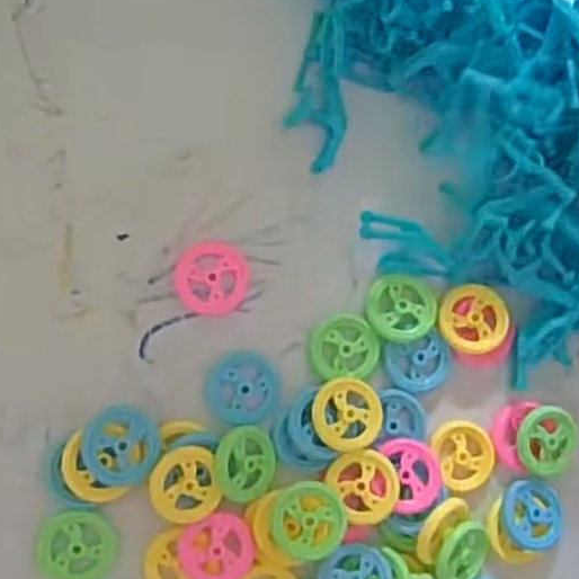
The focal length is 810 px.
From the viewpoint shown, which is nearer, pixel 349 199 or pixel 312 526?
pixel 312 526

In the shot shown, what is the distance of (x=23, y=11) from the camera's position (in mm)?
321

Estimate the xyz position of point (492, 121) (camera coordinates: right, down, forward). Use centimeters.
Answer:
(8.2, -6.8, 32.9)

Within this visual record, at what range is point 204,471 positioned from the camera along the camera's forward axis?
317 millimetres

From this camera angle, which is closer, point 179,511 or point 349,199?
point 179,511

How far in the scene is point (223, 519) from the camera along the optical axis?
32.3 cm

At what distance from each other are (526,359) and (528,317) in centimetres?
1.9

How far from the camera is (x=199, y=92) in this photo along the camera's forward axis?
1.101 feet

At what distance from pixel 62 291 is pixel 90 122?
0.226 feet

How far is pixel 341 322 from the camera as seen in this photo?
1.109 ft

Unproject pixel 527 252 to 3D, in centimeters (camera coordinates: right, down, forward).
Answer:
(9.9, -1.5, 33.9)

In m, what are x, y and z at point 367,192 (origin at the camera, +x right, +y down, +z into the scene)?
(0.033, -0.041, 0.345)

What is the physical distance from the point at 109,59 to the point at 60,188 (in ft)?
0.19

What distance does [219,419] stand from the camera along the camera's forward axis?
12.86 inches

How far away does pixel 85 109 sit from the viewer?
0.33 m

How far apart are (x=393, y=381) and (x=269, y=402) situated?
53mm

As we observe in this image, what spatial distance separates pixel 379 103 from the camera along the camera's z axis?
1.119ft

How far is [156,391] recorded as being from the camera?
0.33 metres

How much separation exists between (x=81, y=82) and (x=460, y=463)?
0.22 meters

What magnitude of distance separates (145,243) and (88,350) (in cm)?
4.9
